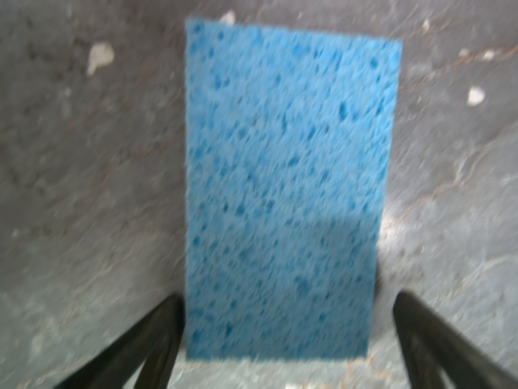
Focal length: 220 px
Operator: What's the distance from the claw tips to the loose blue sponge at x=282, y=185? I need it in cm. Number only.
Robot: 5.3
